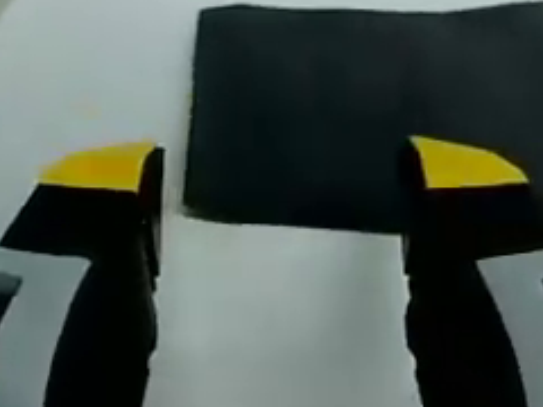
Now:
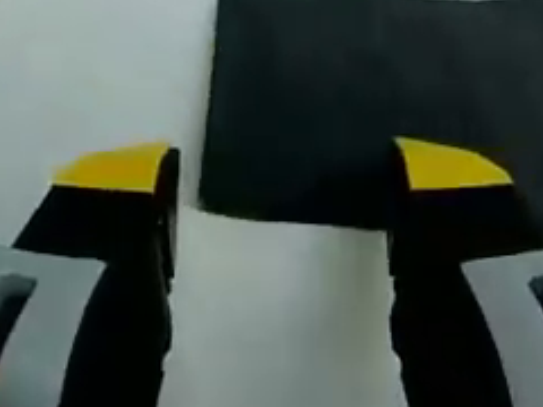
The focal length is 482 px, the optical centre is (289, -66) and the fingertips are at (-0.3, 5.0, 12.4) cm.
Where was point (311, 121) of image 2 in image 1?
[292, 133]
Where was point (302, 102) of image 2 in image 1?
[282, 116]
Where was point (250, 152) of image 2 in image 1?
[230, 166]
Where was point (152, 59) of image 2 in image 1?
[140, 82]
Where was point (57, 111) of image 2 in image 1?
[51, 135]
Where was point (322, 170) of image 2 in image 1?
[304, 178]
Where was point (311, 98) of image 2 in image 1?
[291, 112]
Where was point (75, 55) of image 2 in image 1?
[67, 81]
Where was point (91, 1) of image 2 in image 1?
[81, 29]
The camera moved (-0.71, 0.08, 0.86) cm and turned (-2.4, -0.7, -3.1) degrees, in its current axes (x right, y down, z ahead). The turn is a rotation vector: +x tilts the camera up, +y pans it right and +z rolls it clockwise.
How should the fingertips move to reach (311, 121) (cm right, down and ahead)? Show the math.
In image 1: (292, 133)
Lens distortion: too large to triangulate
Depth ≈ 14.3 cm
Right of the camera ≈ 0.7 cm
Down from the camera ≈ 5.9 cm
From the fingertips = (right, down, depth) - fingertips = (0.7, 5.9, 14.3) - (-0.3, 5.0, 12.4) = (1.0, 0.9, 1.9) cm
Between the fingers? no
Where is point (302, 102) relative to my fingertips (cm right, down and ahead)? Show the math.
In image 1: (282, 116)
Lens distortion: small
Corrected for the turn = (282, 116) rotated by (2.4, 0.7, 3.1) degrees = (279, 93)
Shift in x = 279 - 302 = -23 px
Pixels from centre = 279 - 289 = -10 px
Depth = (focal length × move right - pixels from centre × move ahead) / shift = (482 × (-0.71) - (-10) × 0.86) / (-23) = (-342.22 - (-8.6)) / (-23) = -333.62 / (-23) = 14.5 cm
Right of the camera ≈ 0.4 cm
Down from the camera ≈ 5.3 cm
From the fingertips = (right, down, depth) - fingertips = (0.4, 5.3, 14.5) - (-0.3, 5.0, 12.4) = (0.7, 0.3, 2.1) cm
Between the fingers? no
